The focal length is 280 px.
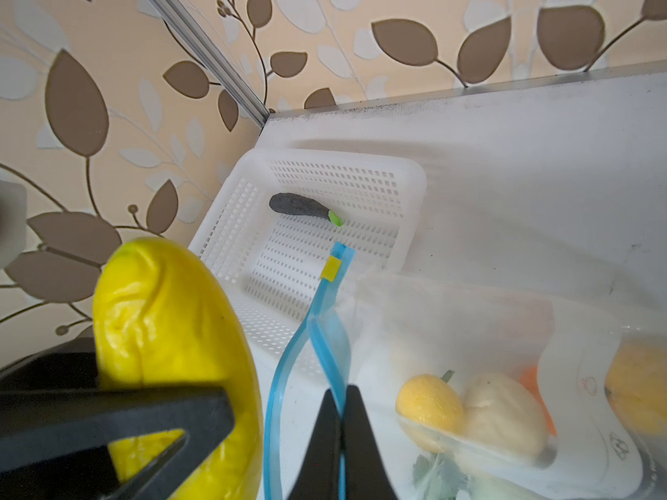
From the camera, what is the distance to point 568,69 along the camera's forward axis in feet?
1.28

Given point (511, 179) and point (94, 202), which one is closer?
point (511, 179)

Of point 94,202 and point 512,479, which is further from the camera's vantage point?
point 94,202

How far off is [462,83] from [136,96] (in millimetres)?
610

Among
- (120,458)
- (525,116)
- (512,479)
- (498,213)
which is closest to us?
(120,458)

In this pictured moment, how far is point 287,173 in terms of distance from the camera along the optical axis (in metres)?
0.50

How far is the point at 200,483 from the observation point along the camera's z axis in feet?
0.36

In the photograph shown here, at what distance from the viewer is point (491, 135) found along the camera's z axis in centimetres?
40.1

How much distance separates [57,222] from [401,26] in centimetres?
64.5

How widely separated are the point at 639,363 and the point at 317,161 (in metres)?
0.40

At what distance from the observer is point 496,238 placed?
34.6cm

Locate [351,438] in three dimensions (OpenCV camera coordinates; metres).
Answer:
(0.005, 0.044, 0.071)

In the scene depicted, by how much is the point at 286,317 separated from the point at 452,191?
30.7 centimetres

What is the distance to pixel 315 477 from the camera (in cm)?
6.2

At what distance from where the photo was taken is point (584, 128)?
344 mm

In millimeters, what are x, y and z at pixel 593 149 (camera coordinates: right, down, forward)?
(318, -115, 329)

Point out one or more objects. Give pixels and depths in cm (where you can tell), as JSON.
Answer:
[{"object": "blue zipper", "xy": [329, 333]}, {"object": "white perforated basket", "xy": [364, 157], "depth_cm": 36.4}, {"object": "lemon", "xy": [430, 406], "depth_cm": 24.5}, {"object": "dark eggplant", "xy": [299, 205], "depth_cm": 48.7}, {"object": "zip-top bag", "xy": [472, 329]}]

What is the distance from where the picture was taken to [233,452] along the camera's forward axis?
11.3 centimetres
